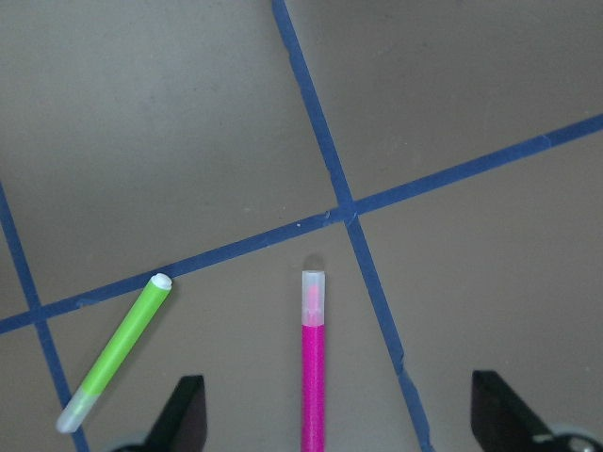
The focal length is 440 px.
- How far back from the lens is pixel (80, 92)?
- Around 31.5 centimeters
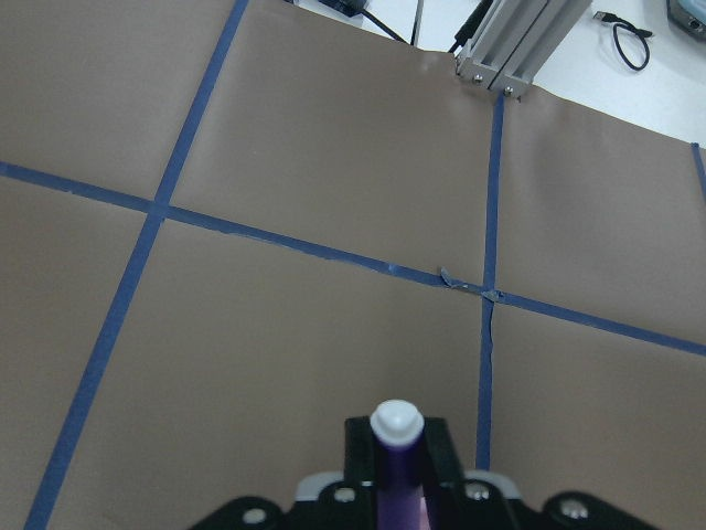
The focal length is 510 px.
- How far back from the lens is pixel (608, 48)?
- Around 70.3 centimeters
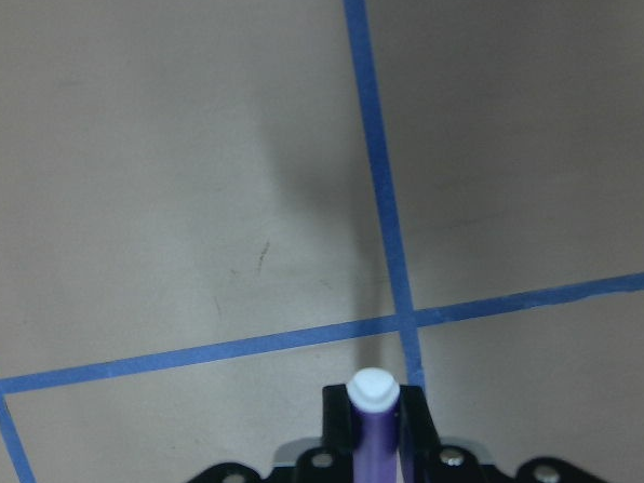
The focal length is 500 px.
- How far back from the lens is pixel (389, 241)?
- Around 26.5 centimeters
